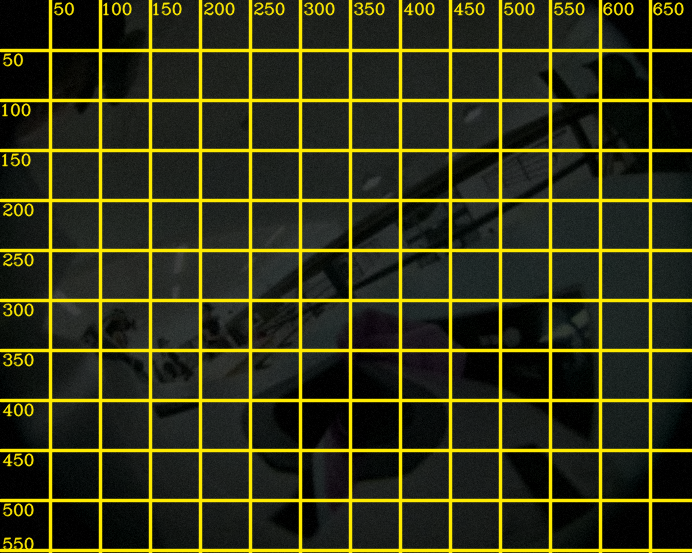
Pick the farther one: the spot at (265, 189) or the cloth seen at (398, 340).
The spot at (265, 189).
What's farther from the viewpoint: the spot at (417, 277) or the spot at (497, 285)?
The spot at (417, 277).
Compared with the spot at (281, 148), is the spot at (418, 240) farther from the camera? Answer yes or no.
Yes.
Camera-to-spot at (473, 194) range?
4.97 m.
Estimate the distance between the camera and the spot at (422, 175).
5.06 m.
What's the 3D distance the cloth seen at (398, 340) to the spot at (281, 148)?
3.57 m.
